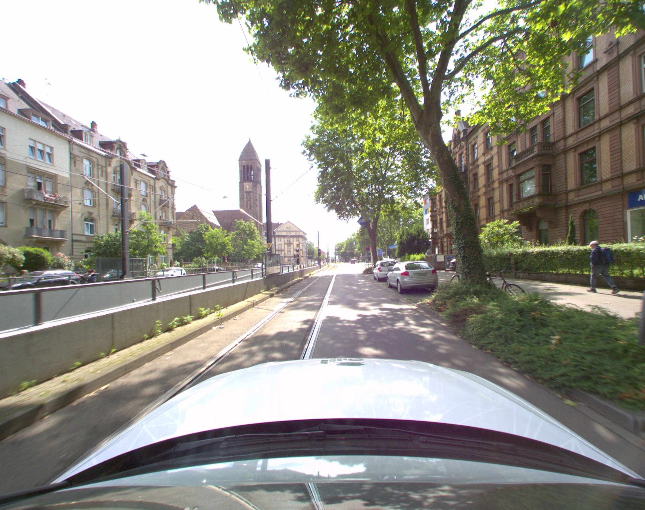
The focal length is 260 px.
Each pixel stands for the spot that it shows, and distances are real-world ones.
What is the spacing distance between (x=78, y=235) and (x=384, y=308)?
3913 centimetres

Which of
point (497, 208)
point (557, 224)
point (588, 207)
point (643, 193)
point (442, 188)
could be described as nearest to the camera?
point (442, 188)

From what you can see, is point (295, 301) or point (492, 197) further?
point (492, 197)

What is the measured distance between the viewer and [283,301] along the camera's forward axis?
34.1 ft

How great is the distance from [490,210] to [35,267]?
43.9 meters

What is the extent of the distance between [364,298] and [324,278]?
41.8 feet

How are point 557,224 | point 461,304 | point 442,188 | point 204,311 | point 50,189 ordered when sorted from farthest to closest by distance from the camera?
point 50,189 → point 557,224 → point 442,188 → point 204,311 → point 461,304

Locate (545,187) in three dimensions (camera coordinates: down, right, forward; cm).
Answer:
(-571, 1912, 2141)

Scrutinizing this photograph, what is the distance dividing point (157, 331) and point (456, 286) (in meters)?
7.16

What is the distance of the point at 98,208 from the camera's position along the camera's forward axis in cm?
3562

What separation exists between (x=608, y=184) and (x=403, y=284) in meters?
14.8

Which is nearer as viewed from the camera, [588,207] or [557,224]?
[588,207]

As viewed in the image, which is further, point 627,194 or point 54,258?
point 54,258

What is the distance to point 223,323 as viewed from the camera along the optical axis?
6787 millimetres

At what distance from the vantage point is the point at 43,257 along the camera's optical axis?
25.2 metres

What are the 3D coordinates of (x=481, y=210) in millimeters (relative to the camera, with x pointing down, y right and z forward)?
(-4911, 17812, 28374)

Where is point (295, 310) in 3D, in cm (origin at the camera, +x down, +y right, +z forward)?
(170, -80, 815)

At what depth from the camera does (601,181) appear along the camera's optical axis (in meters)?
15.0

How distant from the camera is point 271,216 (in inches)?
574

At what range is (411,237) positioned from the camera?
3913 centimetres

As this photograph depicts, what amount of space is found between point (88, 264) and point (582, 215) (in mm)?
42785

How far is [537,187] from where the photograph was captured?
59.9 ft

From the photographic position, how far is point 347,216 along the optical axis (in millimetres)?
33490
